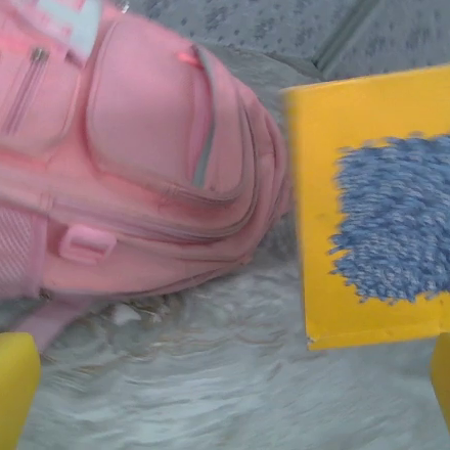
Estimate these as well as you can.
If the book slid a bit leftward in the camera's view, would the room between it and the gripper become smaller or larger? smaller
If I crop the image to keep only what lies left of the gripper, will the book still be in the crop? no
Bucketing x into two bins where bin 0 is the right half, which does the part of the bag at x=85, y=158 fall in, column 1 or column 0? column 1
